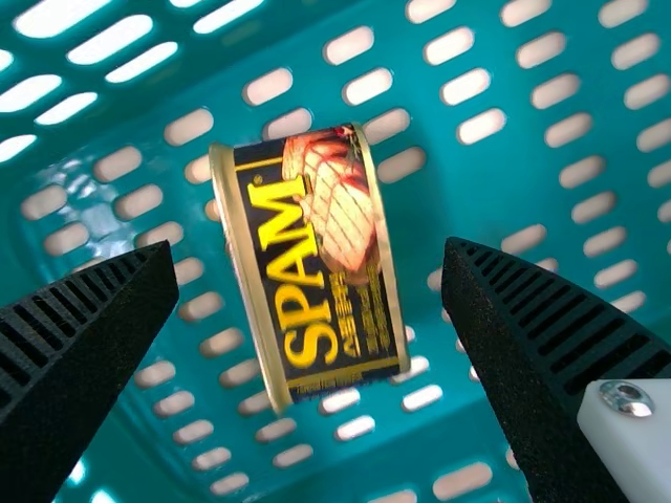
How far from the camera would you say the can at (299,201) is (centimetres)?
12.9 cm.
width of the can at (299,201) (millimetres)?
50 mm.
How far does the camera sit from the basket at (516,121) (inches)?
7.0 in.
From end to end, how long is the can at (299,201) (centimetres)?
8.5 cm.
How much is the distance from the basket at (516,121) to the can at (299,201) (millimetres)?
110 mm.
